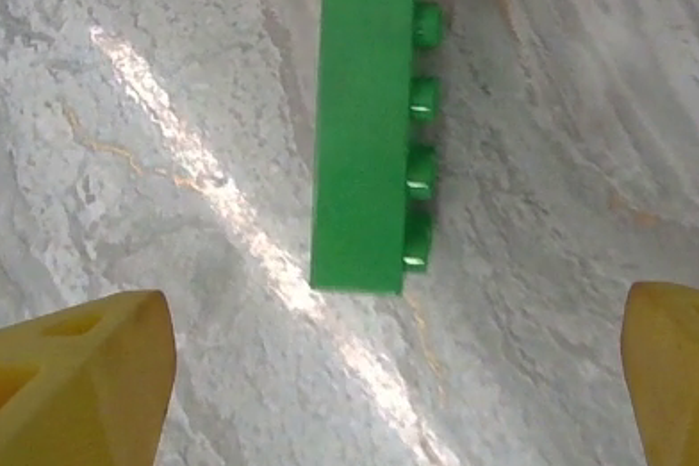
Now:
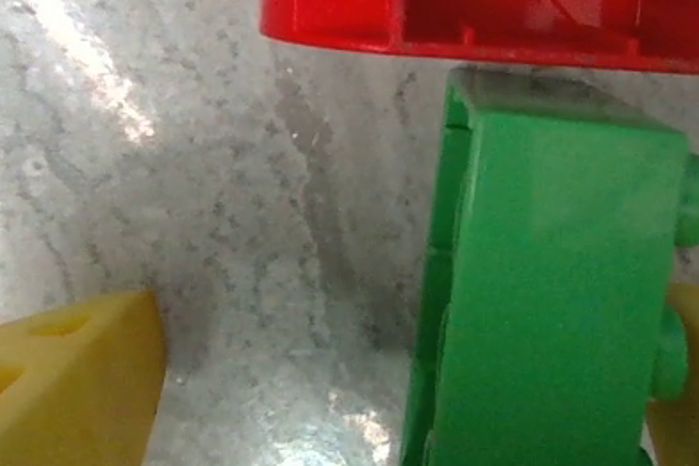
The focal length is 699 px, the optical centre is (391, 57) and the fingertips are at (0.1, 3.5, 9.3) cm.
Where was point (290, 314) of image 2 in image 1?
[275, 137]
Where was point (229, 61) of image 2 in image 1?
[237, 2]
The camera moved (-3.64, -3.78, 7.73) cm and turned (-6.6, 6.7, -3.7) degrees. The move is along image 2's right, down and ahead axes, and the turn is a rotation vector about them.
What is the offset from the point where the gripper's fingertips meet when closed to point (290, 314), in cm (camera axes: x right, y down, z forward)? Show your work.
In image 1: (275, 137)
Lens distortion: small
Without the rotation = (275, 137) rotated by (6.6, -6.7, 3.7) degrees = (187, 47)
Disparity in y = 47 - 314 = -267 px
Pixels from centre = 47 - 57 = -10 px
Depth = (focal length × move down - pixels from centre × move ahead) / disparity = (699 × (-3.78) - (-10) × 7.73) / (-267) = (-2642.22 - (-77.3)) / (-267) = -2564.92 / (-267) = 9.6 cm
Right of the camera = (x - centre x) × depth / focal length = (290 - 391) × 9.6 / 699 = -1.4 cm
Down from the camera = (y - centre y) × depth / focal length = (314 - 57) × 9.6 / 699 = 3.5 cm
Offset = (right, down, depth) - fingertips = (-1.4, 3.5, 9.6) - (0.1, 3.5, 9.3) = (-1.5, 0.0, 0.3) cm
Would closing now pinch that exact spot? yes
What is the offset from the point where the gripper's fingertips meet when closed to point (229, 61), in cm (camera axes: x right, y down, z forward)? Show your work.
In image 1: (237, 2)
Lens distortion: small
Without the rotation = (237, 2) rotated by (6.6, -6.7, 3.7) degrees = (152, -97)
Disparity in y = -97 - 61 = -158 px
Pixels from centre = -97 - 57 = -154 px
Depth = (focal length × move down - pixels from centre × move ahead) / disparity = (699 × (-3.78) - (-154) × 7.73) / (-158) = (-2642.22 - (-1190.42)) / (-158) = -1451.8 / (-158) = 9.2 cm
Right of the camera = (x - centre x) × depth / focal length = (229 - 391) × 9.2 / 699 = -2.1 cm
Down from the camera = (y - centre y) × depth / focal length = (61 - 57) × 9.2 / 699 = 0.1 cm
Offset = (right, down, depth) - fingertips = (-2.1, 0.1, 9.2) - (0.1, 3.5, 9.3) = (-2.2, -3.4, -0.1) cm
Would closing now pinch that exact spot? no
